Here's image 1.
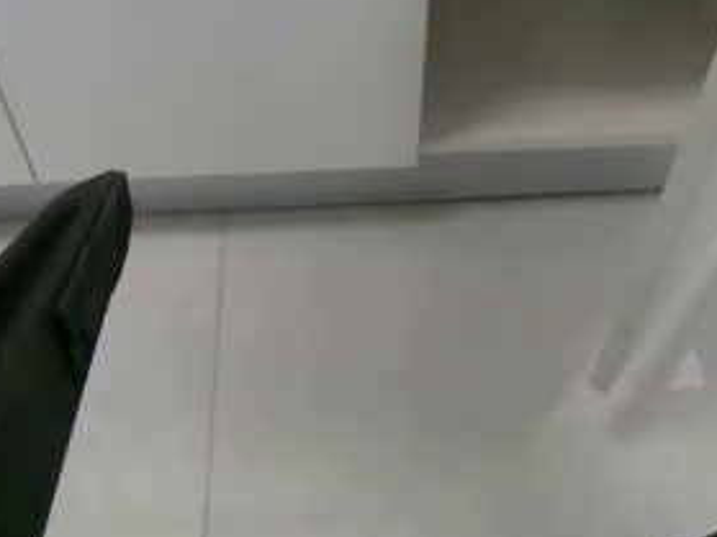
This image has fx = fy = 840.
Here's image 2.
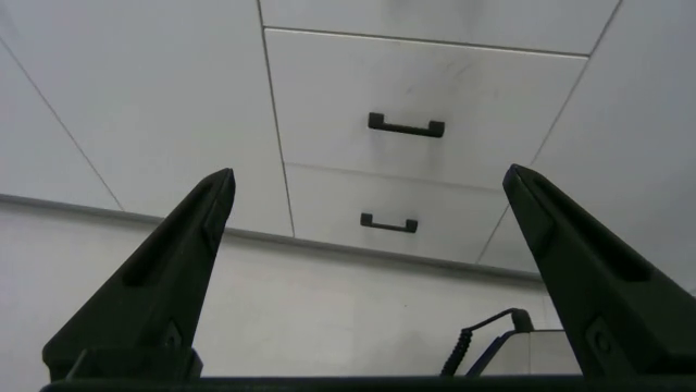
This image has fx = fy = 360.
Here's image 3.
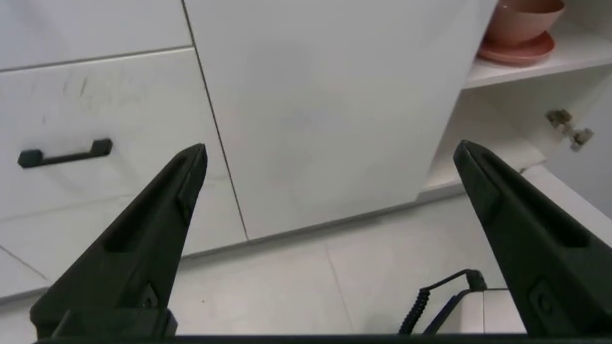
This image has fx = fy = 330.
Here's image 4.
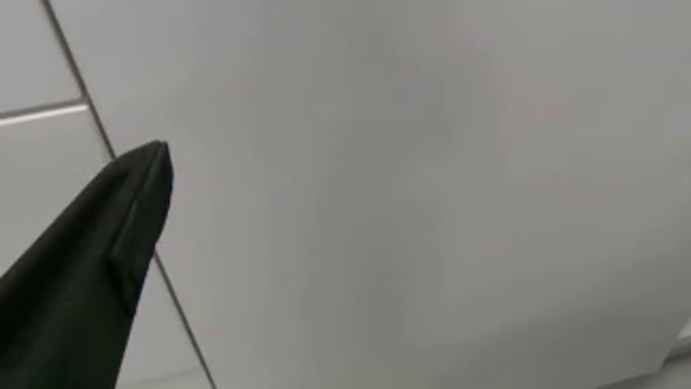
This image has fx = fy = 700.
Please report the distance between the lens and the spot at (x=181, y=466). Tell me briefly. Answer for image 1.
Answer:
The spot at (x=181, y=466) sits about 78.5cm away.
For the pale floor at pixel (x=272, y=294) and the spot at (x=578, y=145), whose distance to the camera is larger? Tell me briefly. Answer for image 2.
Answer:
The pale floor at pixel (x=272, y=294) is further.
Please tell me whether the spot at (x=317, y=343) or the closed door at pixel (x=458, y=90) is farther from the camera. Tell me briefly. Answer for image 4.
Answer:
The spot at (x=317, y=343), by depth.
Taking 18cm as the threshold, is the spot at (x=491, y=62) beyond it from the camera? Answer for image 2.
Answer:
yes
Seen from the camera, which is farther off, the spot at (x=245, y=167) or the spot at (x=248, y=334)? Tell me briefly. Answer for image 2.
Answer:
The spot at (x=248, y=334) lies farther out.
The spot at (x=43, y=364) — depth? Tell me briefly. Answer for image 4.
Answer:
Its depth is about 8.1cm.
